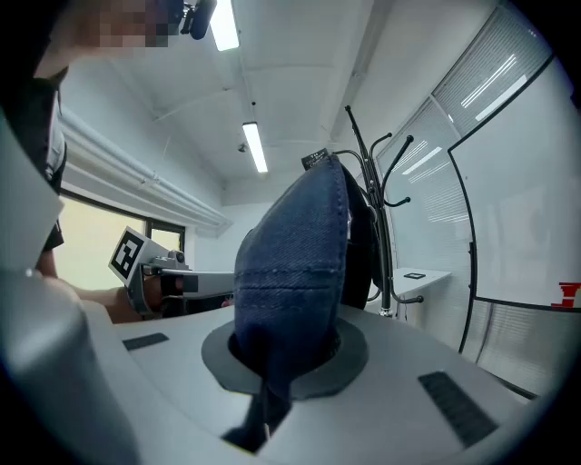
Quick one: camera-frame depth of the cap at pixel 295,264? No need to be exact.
0.06 metres
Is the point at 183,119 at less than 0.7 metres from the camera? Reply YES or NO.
NO
